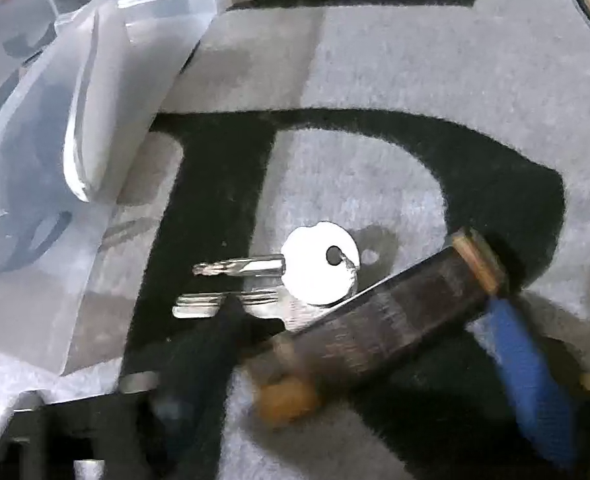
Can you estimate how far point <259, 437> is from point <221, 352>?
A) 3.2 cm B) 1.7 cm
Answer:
A
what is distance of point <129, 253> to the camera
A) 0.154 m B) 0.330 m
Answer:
A
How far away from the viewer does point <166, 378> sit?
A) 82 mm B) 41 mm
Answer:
A
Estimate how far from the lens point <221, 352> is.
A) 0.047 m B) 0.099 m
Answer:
B
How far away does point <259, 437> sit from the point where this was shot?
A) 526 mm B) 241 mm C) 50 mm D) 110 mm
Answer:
D
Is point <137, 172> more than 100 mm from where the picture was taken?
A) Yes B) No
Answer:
A
